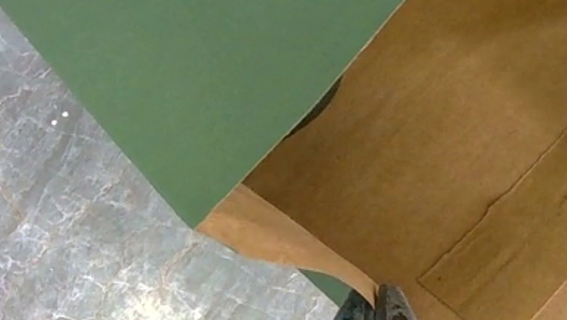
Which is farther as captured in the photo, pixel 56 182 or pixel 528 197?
pixel 56 182

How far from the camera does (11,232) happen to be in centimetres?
36.6

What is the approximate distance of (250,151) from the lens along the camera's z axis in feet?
0.323

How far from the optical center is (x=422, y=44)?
26.3 cm

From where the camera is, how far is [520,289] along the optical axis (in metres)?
0.176

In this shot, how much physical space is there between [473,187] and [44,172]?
0.820 ft

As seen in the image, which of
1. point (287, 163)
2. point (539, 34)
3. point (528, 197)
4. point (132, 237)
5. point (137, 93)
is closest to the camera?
point (137, 93)

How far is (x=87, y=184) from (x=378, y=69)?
0.185m

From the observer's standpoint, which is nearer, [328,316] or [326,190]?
[326,190]

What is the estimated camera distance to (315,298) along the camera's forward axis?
37.1cm

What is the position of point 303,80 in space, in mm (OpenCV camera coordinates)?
(3, -12, 101)

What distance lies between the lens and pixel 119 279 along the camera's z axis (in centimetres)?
36.6

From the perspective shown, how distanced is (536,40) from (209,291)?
22.8 cm

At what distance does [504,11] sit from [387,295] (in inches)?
6.44

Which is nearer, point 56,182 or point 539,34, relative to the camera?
point 539,34

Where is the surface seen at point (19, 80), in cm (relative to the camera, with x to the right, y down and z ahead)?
(-14.0, -4.2, 37.3)

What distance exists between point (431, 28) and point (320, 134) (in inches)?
2.51

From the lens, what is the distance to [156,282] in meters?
0.367

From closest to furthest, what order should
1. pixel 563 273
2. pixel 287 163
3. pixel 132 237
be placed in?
pixel 563 273 → pixel 287 163 → pixel 132 237

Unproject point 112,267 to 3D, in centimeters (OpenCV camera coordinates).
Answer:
(-9.4, 6.1, 36.7)

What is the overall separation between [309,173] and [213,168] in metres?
0.158

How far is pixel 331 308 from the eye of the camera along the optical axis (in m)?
0.371

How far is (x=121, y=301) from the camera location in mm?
365
